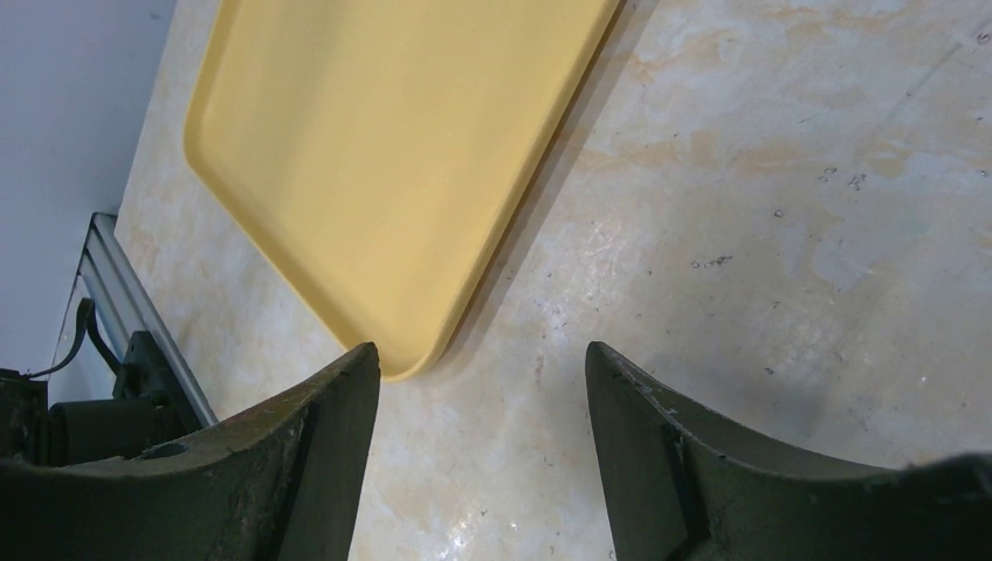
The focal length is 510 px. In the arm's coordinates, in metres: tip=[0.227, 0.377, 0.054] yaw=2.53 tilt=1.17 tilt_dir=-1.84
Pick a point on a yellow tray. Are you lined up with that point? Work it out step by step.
Yellow tray: at (377, 108)
Going straight down, the gripper lands at: (553, 358)
Error right in the picture ≈ -0.093 m
Error up in the picture ≈ 0.124 m
Picture right, in the arm's axes = (cos(yaw), sin(yaw)) = (cos(2.53), sin(2.53)) = (-0.819, 0.574)
Picture up, in the arm's axes = (-sin(yaw), cos(yaw)) = (-0.574, -0.819)
Move = error right * picture right + error up * picture up = -0.093 * (-0.819, 0.574) + 0.124 * (-0.574, -0.819) = (0.005, -0.155) m
Goal = tip + move = (0.227, 0.377) + (0.005, -0.155) = (0.232, 0.222) m
Length of the move = sqrt(0.005^2 + (-0.155)^2) = 0.155 m
Lined up (within 0.02 m)? 0.155 >= 0.02, so no
